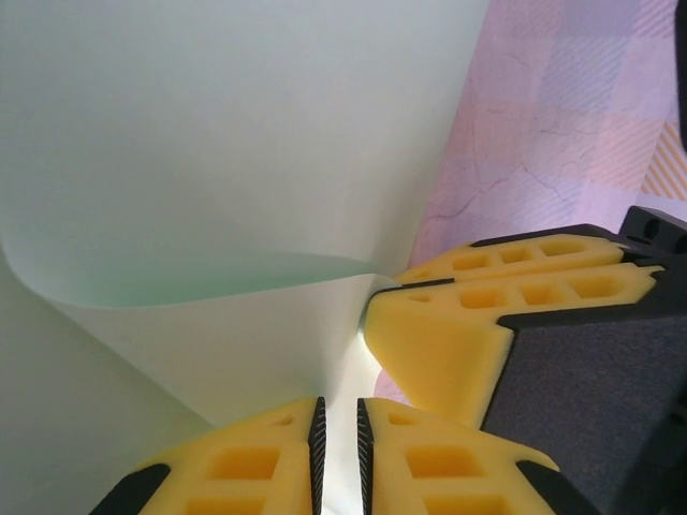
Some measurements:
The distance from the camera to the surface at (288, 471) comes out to 0.061 metres.
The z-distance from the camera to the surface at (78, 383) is 0.062 metres.
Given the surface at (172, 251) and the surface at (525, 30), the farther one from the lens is the surface at (525, 30).
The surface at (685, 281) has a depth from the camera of 0.084 metres.
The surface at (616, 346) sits 0.079 metres from the camera.
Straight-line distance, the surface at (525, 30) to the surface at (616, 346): 0.104 metres.
